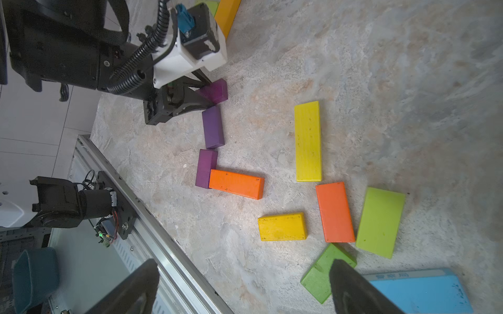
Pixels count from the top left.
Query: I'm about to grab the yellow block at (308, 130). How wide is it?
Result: 1.1 in
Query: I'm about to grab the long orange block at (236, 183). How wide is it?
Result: 1.1 in
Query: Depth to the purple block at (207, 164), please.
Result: 11.6 in
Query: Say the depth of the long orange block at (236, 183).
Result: 10.4 in
